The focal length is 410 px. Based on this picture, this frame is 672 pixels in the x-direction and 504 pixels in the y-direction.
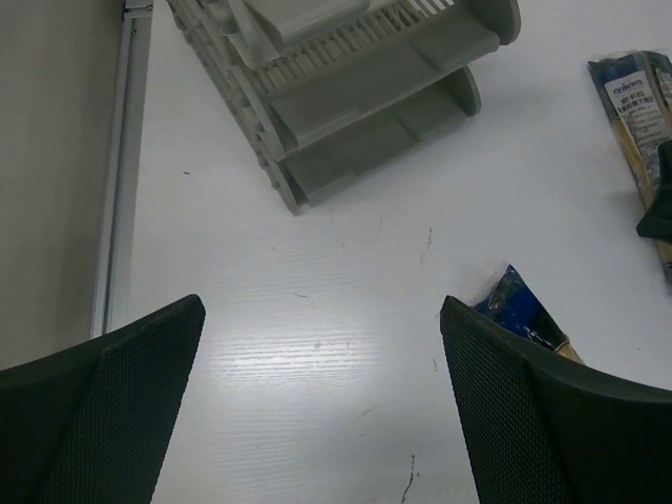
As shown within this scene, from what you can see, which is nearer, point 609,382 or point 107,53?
point 609,382

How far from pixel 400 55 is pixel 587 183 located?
0.255 metres

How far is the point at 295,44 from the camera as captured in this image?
9.44 inches

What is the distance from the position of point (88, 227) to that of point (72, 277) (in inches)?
2.68

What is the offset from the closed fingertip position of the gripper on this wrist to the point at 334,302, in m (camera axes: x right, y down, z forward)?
(0.005, 0.030, 0.264)

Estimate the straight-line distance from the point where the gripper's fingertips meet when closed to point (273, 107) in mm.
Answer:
244

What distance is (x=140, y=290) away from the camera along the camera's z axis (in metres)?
0.421

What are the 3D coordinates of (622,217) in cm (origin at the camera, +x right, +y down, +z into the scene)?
(30.5, -4.0, 43.5)

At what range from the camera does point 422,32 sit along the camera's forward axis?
0.369 metres

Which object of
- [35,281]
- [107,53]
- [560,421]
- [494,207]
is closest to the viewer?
[560,421]

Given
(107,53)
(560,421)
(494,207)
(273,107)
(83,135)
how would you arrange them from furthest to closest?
(107,53)
(83,135)
(494,207)
(273,107)
(560,421)

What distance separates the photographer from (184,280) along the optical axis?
42.4 centimetres

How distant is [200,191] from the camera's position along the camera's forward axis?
1.499ft

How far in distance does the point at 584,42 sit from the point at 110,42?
625 mm

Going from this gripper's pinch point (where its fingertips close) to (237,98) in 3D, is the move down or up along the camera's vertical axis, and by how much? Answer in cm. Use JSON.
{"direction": "up", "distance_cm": 15.2}

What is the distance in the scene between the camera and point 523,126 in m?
0.473

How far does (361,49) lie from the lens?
0.368 m

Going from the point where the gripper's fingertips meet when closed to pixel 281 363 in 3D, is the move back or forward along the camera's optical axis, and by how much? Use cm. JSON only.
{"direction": "forward", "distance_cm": 24.6}

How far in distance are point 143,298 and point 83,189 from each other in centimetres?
15.9

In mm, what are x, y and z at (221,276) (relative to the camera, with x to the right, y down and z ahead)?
(-118, 22, 424)

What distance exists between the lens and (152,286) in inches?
16.64

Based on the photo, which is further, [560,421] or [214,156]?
[214,156]

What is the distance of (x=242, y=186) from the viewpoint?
457mm

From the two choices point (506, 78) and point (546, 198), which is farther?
point (506, 78)

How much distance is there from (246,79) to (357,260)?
0.665ft

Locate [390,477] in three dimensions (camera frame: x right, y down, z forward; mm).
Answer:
(48, 196, 363)

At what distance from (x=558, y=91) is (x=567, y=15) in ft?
0.410
